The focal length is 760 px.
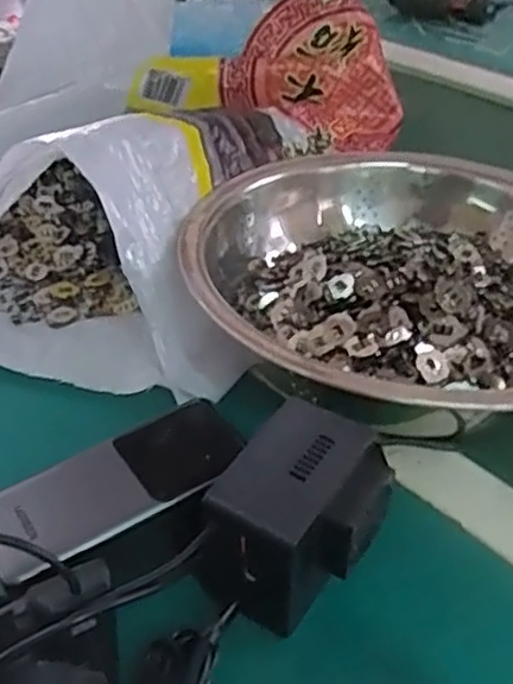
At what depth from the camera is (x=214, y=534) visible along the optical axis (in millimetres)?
308

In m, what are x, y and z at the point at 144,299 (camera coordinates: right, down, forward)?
(-0.063, -0.023, 0.422)

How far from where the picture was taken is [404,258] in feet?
1.446

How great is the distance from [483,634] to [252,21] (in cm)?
52.1

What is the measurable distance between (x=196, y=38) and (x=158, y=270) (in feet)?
1.031

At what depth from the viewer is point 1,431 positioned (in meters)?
0.437

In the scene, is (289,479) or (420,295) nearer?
(289,479)

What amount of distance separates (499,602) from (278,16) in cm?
49.8

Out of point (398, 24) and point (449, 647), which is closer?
point (449, 647)

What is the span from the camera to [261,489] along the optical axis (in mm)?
311

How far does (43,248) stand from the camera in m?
0.571

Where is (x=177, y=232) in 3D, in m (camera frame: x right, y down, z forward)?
(-0.049, -0.065, 0.460)

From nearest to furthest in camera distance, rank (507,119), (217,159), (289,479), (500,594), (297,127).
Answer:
(289,479) < (500,594) < (217,159) < (297,127) < (507,119)

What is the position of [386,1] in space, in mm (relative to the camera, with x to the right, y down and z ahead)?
(158, -423, 1011)

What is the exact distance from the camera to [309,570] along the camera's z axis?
12.28 inches

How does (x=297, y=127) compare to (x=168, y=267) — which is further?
(x=297, y=127)

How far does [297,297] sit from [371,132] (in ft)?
0.825

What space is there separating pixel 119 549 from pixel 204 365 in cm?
15.2

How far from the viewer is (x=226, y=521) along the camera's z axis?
0.305 m

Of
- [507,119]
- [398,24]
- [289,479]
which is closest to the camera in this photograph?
[289,479]

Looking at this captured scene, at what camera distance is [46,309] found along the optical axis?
52.3cm

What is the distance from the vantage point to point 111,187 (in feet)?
1.370

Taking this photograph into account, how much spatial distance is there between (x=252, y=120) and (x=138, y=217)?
0.542 feet
